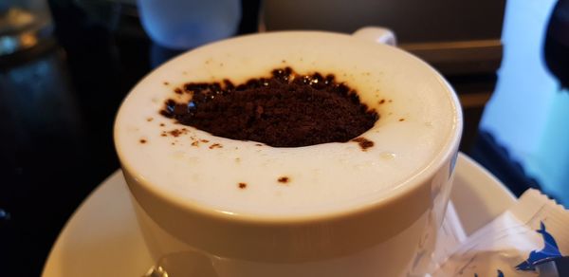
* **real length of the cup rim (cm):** 8
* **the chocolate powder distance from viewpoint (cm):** 23
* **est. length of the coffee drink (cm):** 9
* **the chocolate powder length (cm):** 6
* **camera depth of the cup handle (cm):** 28
